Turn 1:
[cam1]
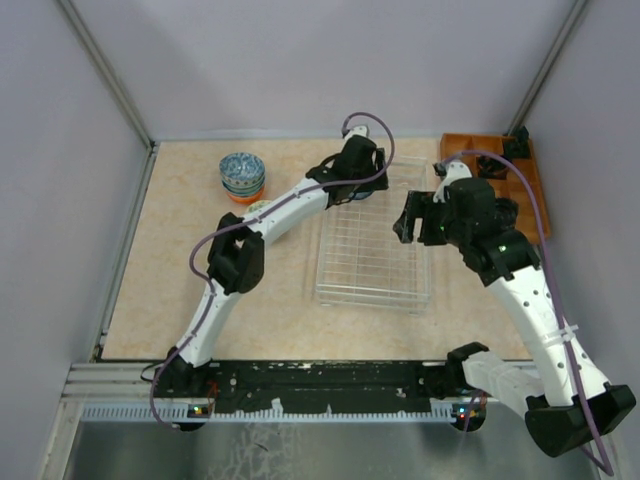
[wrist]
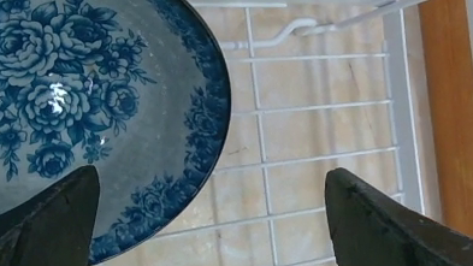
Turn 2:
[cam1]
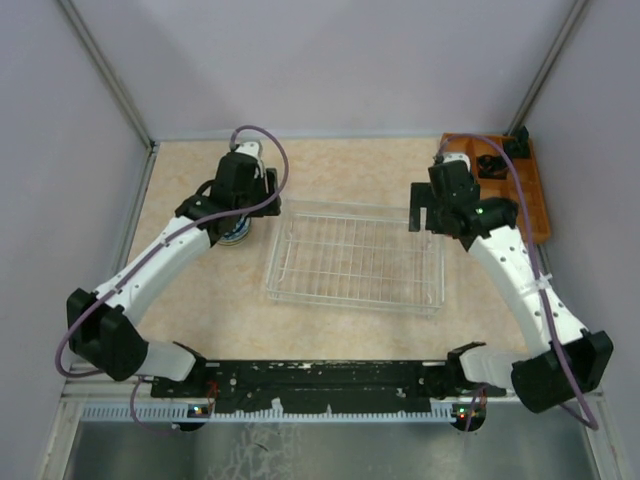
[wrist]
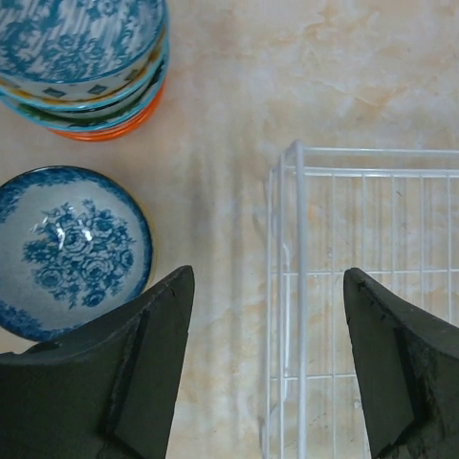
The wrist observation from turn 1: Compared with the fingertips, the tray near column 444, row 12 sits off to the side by 15.3 centimeters right.
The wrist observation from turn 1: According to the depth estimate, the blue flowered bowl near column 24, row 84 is 17.9 centimeters from the camera.
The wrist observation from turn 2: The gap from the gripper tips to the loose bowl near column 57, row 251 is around 21.3 centimeters.
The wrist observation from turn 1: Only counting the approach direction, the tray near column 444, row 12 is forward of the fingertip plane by 17.4 centimeters.
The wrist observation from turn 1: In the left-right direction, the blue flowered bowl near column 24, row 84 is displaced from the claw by 7.2 centimeters left.
